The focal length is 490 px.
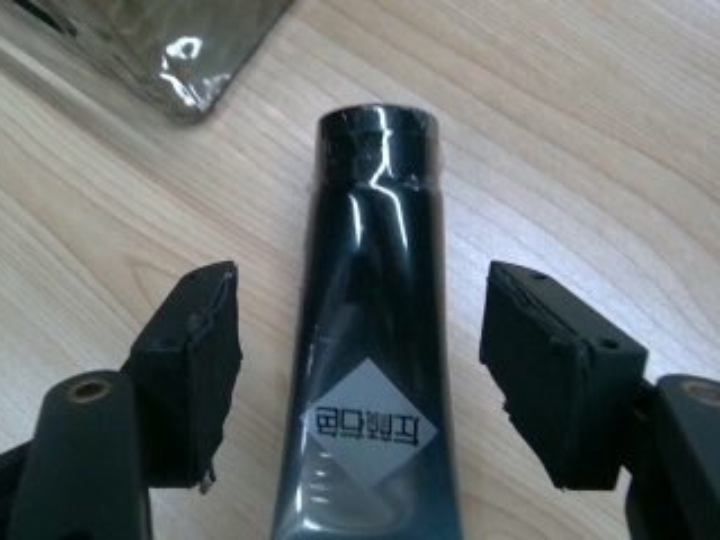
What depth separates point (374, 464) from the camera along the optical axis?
120mm

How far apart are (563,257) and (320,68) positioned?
4.29 inches

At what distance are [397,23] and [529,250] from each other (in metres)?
0.10

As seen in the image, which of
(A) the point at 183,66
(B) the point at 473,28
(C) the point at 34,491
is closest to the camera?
(C) the point at 34,491

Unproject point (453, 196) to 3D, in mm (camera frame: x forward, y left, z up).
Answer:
(172, -32, 25)

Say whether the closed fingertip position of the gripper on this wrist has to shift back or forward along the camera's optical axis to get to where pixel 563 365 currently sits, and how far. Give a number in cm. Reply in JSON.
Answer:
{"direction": "back", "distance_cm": 3.6}

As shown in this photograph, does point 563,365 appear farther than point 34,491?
Yes

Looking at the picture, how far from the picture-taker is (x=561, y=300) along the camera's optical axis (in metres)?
0.09

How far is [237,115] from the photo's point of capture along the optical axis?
0.18m

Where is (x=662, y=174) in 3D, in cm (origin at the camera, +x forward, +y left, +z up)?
(17.1, -10.0, 3.2)

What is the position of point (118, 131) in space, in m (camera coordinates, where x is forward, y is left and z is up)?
(0.179, 0.092, 0.053)

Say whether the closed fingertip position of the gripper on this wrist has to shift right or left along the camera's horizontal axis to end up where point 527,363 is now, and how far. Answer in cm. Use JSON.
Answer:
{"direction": "right", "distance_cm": 2.9}

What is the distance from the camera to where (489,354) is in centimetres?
10.1

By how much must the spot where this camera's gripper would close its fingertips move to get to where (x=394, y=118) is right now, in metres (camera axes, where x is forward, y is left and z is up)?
(0.016, -0.010, 0.046)

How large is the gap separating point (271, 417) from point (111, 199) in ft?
0.33

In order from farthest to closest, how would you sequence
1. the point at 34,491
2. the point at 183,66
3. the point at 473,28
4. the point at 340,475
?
1. the point at 473,28
2. the point at 183,66
3. the point at 340,475
4. the point at 34,491

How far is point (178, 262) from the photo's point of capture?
171 mm

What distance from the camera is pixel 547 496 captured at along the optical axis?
0.16 meters

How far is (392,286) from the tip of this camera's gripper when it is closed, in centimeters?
1.5

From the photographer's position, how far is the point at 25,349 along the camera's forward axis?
0.17 m

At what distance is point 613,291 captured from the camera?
0.543 ft

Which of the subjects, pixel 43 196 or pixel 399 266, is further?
pixel 43 196

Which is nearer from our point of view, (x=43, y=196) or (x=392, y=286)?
(x=392, y=286)

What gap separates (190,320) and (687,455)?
0.224 feet

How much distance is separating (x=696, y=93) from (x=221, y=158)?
166 millimetres

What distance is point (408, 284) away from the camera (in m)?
0.12
